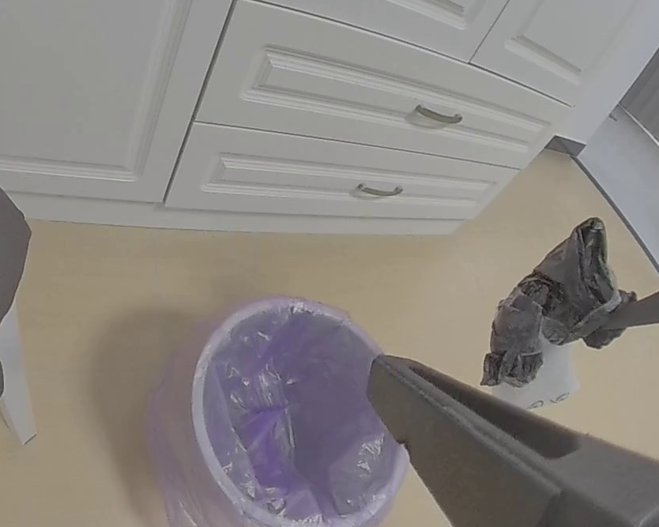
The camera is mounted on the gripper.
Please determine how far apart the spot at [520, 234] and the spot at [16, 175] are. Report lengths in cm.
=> That's roughly 141.0 centimetres.
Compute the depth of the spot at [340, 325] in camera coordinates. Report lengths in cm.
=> About 47.5 centimetres from the camera.
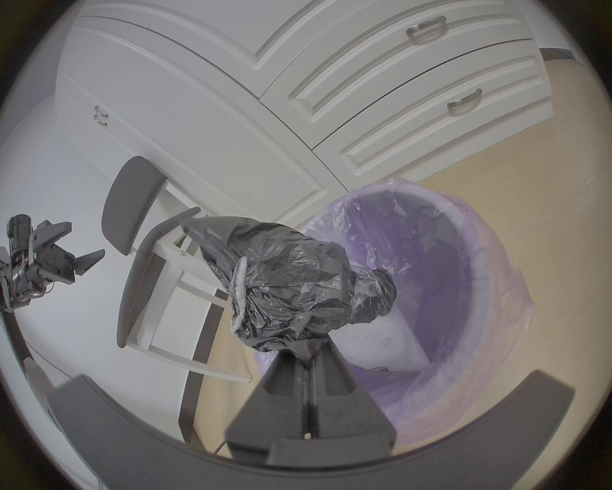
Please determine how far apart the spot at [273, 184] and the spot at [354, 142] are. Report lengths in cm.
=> That's roughly 26.9 centimetres.
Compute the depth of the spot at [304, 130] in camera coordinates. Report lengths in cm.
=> About 35.5 centimetres from the camera.
